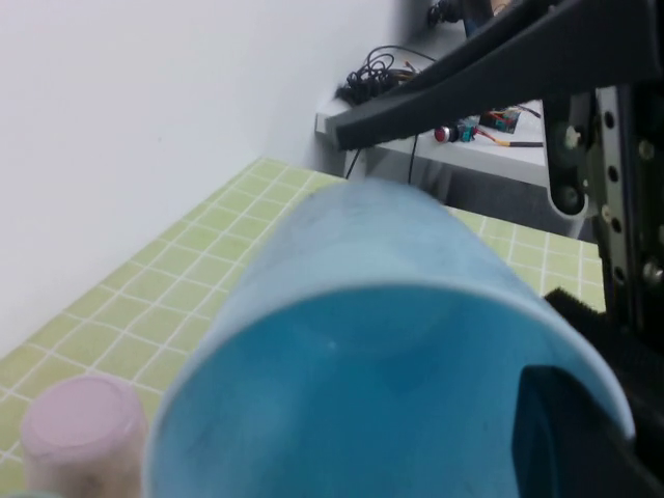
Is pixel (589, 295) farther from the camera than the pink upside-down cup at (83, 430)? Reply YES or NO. YES
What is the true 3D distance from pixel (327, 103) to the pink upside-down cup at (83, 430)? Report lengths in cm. 86.5 cm
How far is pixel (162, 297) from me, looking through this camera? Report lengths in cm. 70.2 cm
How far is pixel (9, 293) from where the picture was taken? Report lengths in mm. 587 mm
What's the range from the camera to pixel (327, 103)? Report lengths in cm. 112.6 cm
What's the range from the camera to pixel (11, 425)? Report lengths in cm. 53.7 cm
